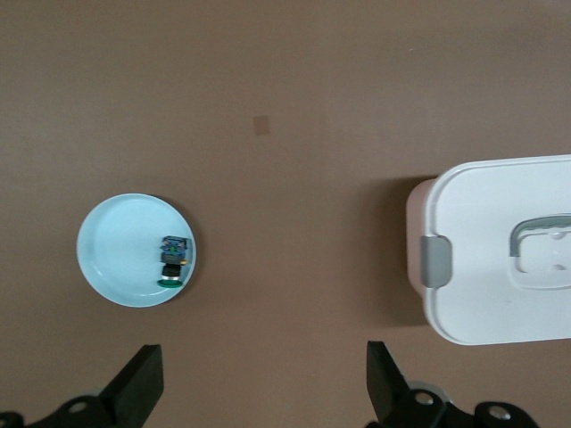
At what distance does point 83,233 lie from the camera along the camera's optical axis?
54.0 centimetres

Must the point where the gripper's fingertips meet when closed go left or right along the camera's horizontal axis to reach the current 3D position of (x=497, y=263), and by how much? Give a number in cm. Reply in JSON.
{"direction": "right", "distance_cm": 27.4}

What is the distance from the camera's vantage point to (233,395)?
599 mm

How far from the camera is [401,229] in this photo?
0.575 m

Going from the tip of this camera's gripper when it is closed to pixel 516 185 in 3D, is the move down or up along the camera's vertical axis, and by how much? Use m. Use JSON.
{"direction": "up", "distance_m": 0.103}

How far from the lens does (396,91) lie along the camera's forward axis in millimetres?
547

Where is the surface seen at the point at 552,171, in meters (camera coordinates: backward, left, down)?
(-0.418, -0.323, -0.057)

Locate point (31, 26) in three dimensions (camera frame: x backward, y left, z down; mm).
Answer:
(-516, 385, -288)

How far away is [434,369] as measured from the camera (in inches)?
23.85

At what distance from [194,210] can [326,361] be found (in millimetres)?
342

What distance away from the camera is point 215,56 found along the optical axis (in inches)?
20.89

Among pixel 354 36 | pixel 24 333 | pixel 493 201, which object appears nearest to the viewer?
pixel 493 201

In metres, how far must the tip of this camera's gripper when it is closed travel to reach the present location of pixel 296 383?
0.492

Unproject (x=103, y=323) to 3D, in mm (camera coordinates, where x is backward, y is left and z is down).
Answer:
(-575, 311, 177)

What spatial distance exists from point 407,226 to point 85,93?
1.810ft

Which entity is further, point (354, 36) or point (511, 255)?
point (354, 36)

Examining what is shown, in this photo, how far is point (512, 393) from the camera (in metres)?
0.616

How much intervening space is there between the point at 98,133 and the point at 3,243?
0.785 ft

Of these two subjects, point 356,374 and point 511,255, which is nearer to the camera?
point 511,255

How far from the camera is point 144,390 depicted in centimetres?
13.0

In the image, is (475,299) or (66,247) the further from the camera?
(66,247)

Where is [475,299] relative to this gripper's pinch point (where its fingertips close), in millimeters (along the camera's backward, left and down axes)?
(-274, -249, 41)

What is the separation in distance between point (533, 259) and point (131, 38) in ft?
2.112

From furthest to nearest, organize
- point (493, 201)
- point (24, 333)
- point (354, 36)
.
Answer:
1. point (24, 333)
2. point (354, 36)
3. point (493, 201)

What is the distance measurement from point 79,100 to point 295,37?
0.348 metres

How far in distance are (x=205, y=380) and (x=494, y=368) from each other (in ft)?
1.675

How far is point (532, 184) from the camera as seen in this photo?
420mm
